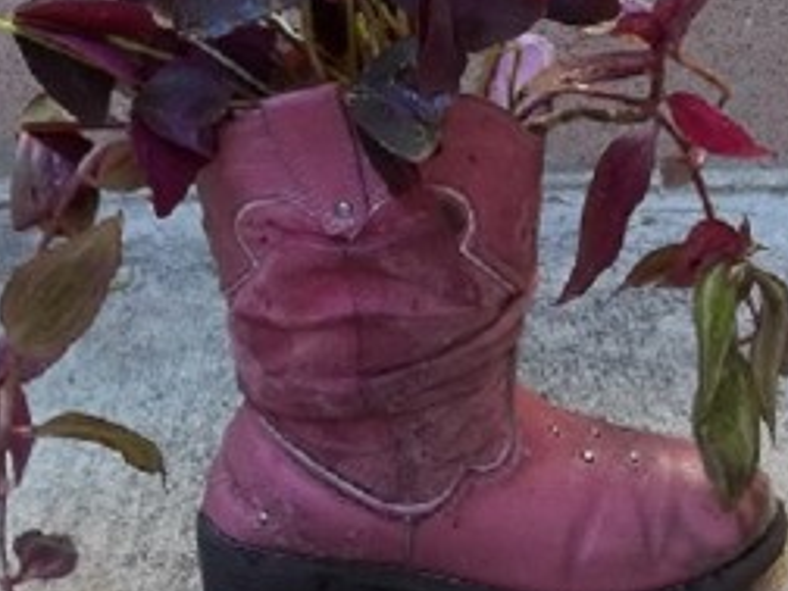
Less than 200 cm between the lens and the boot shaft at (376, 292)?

yes

